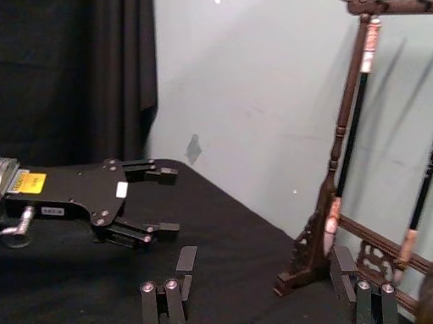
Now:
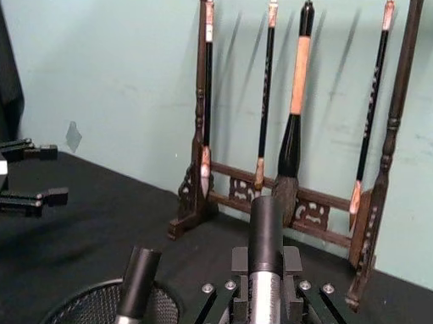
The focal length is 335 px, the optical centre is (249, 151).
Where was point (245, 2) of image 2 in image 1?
[415, 26]
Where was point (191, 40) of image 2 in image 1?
[335, 66]
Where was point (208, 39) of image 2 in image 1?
[364, 69]
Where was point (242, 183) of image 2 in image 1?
[377, 252]
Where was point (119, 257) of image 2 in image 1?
[217, 305]
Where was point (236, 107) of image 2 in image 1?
[380, 153]
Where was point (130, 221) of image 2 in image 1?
[234, 259]
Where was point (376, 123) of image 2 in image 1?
out of view
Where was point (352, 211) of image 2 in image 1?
out of view
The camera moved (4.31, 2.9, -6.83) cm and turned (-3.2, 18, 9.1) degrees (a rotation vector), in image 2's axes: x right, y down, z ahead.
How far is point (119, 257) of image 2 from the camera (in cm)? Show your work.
Match in image 1: (217, 305)
Lens distortion: small
Without the rotation = (217, 305) rotated by (3.2, -18, -9.1) degrees = (132, 305)
Disparity in y = 305 − 257 = 48 px
Pixels from centre = 305 − 151 = 154 px
Depth = (focal length × move down − pixels from centre × move ahead) / disparity = (335 × 2.9 − 154 × (-6.83)) / 48 = (971.5 − (-1051.82)) / 48 = 2023.32 / 48 = 42.2 cm
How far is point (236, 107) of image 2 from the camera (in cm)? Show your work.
Match in image 1: (380, 153)
Lens distortion: small
Without the rotation = (380, 153) rotated by (3.2, -18, -9.1) degrees = (267, 123)
Disparity in x = 267 − 236 = 31 px
Pixels from centre = 267 − 249 = 18 px
Depth = (focal length × move right − pixels from centre × move ahead) / disparity = (335 × 4.31 − 18 × (-6.83)) / 31 = (1443.85 − (-122.94)) / 31 = 1566.79 / 31 = 50.5 cm
